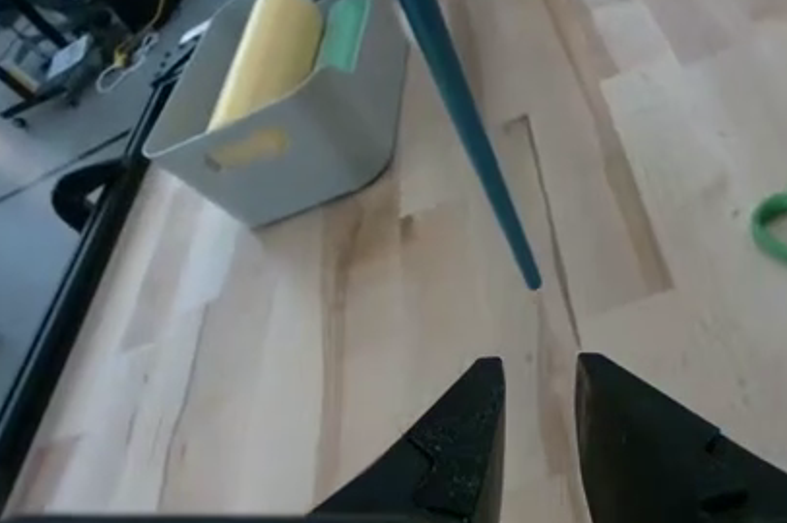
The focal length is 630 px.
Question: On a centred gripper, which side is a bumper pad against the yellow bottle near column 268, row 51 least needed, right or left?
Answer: right

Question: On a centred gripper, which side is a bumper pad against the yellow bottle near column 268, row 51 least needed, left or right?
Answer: right

